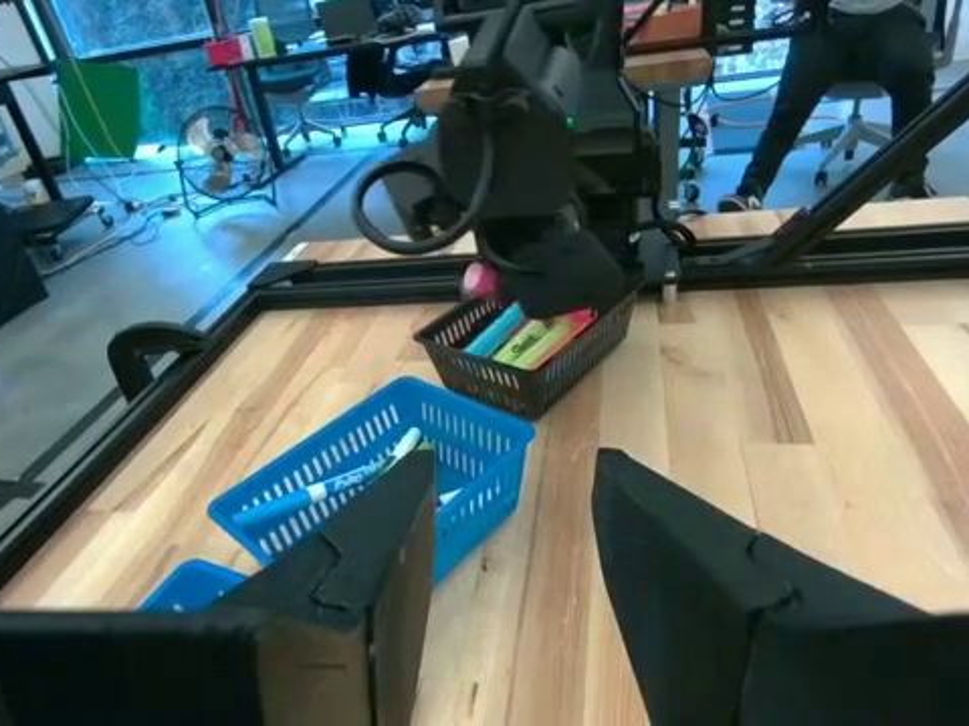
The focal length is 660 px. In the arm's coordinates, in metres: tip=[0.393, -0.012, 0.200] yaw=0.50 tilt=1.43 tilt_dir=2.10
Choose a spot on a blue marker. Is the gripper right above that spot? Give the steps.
Blue marker: at (491, 339)
Where the gripper would land: below the picture
Error right in the picture ≈ -0.013 m
Error up in the picture ≈ 0.371 m
Picture right, in the arm's axes = (cos(yaw), sin(yaw)) = (cos(0.50), sin(0.50)) = (0.878, 0.479)
Picture up, in the arm's axes = (-sin(yaw), cos(yaw)) = (-0.479, 0.878)
Move = error right × picture right + error up × picture up = -0.013 × (0.878, 0.479) + 0.371 × (-0.479, 0.878) = (-0.189, 0.320) m
Target = tip + move = (0.393, -0.012) + (-0.189, 0.320) = (0.204, 0.308) m
Distance to move = √((-0.189)² + 0.320²) = 0.372 m
Lined up (within 0.02 m)? 0.372 ≥ 0.02, so no
